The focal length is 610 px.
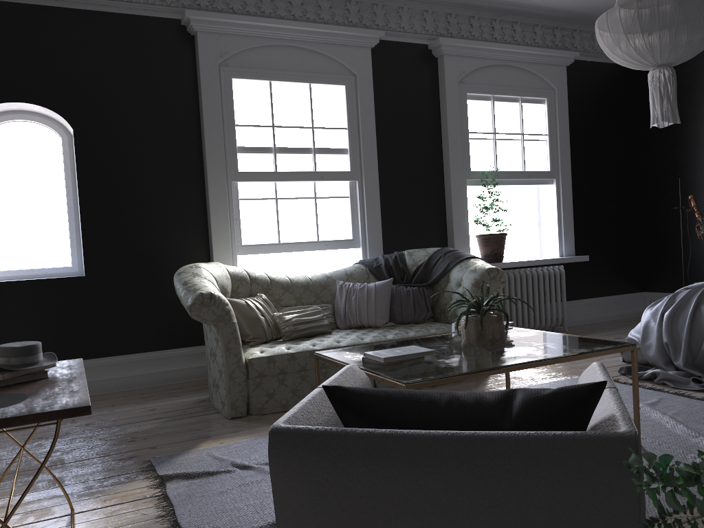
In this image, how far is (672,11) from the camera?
3654 mm

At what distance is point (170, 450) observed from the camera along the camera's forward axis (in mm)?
3755

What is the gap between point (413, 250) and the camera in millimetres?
6073

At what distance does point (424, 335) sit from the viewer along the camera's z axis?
5088 mm

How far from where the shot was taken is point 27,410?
1969mm

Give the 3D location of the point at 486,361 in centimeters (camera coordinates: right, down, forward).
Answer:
(67, 43, 304)

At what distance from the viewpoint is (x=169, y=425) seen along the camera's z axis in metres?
4.32

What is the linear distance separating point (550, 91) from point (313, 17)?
125 inches

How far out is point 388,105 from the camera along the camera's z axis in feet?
22.2

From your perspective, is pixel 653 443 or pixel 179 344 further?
pixel 179 344

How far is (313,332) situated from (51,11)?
11.9 feet

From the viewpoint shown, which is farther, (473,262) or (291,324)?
(473,262)

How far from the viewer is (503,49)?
7159mm

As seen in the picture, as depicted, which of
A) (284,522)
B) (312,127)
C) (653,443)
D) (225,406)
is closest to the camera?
(284,522)

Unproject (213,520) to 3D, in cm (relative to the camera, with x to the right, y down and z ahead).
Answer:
(-62, 108, 271)

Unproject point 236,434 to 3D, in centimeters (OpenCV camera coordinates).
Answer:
(-76, 104, 403)

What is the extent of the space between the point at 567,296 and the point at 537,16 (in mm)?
3531

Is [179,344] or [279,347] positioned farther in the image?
[179,344]

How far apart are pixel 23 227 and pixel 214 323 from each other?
251cm

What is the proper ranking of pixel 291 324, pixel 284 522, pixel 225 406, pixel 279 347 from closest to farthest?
pixel 284 522 < pixel 225 406 < pixel 279 347 < pixel 291 324

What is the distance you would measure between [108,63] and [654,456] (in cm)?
581

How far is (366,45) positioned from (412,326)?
309cm

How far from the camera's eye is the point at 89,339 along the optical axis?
18.1 ft
